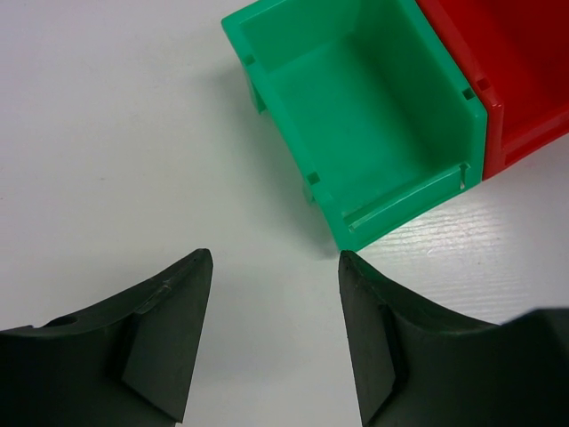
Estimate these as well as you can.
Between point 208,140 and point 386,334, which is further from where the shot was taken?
Point 208,140
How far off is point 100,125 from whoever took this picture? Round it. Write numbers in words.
Thirty-one centimetres
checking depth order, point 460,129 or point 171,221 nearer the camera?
Point 460,129
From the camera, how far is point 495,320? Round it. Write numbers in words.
Twenty-seven centimetres
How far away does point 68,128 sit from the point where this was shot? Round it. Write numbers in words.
Thirty-one centimetres
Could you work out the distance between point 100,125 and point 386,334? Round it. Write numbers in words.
Thirty-two centimetres
